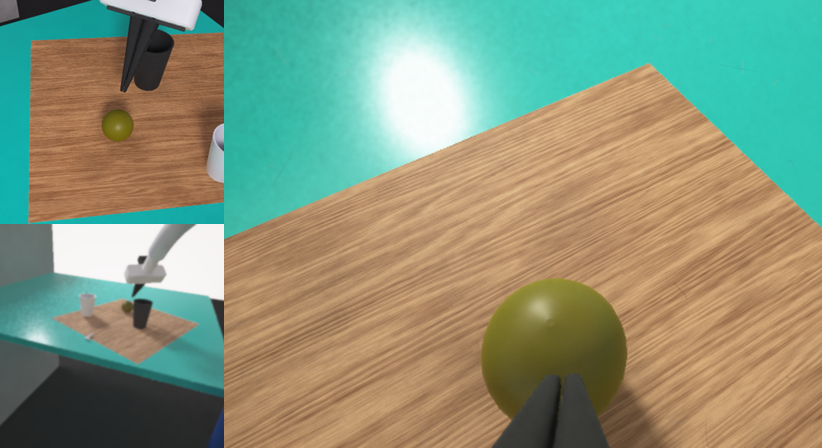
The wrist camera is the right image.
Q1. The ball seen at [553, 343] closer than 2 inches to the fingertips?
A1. Yes

